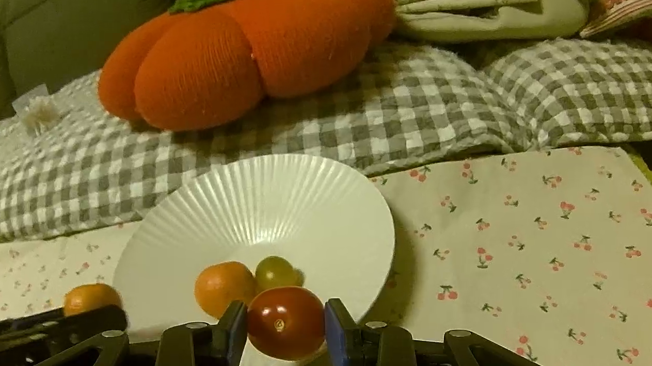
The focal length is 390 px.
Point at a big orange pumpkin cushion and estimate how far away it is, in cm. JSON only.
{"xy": [195, 70], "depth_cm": 31.8}
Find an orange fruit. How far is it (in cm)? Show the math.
Location: (221, 284)
Edges: (196, 301), (252, 274)
Apparent span = sqrt((252 - 196)**2 + (301 - 274)**2) = 62 px
True span ~ 4.3 cm
Distance from the camera = focal length * true span / apparent span = 390 * 4.3 / 62 = 27.0 cm
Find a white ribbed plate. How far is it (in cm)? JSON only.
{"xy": [316, 212], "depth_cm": 30.0}
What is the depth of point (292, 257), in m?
0.292
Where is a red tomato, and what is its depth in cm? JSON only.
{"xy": [284, 323], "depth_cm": 13.4}
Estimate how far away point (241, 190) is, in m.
0.335
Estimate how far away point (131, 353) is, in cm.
8.7
